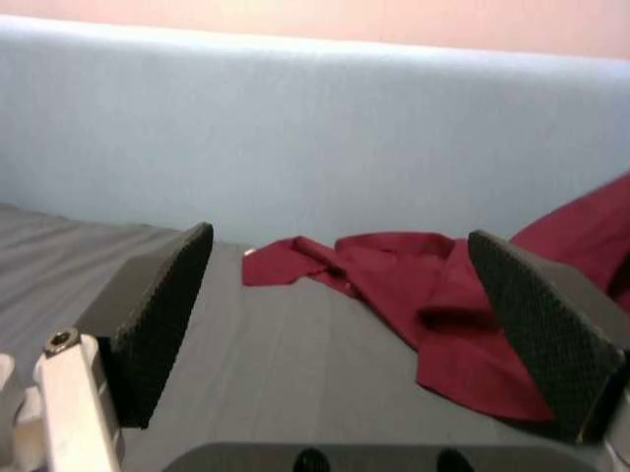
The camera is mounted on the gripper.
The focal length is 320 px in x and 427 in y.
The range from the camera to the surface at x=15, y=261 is 48.9 cm.
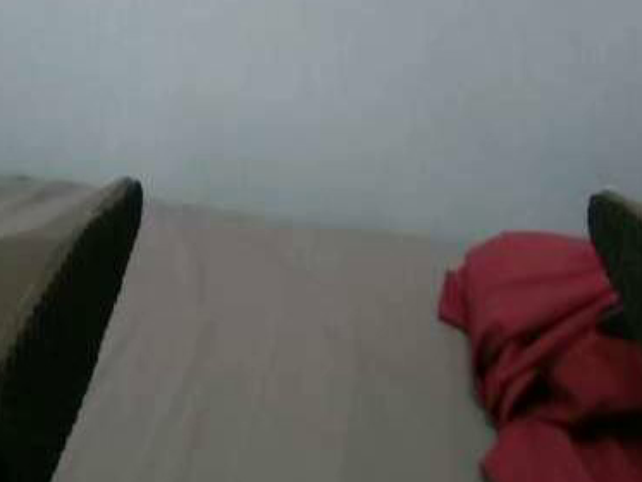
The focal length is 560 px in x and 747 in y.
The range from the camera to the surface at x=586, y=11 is 46.0 cm.
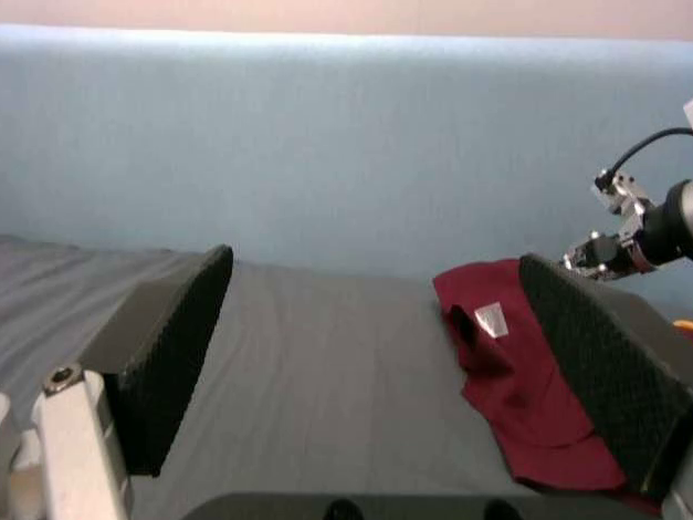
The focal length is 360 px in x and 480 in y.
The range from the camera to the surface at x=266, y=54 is 48.8 cm.
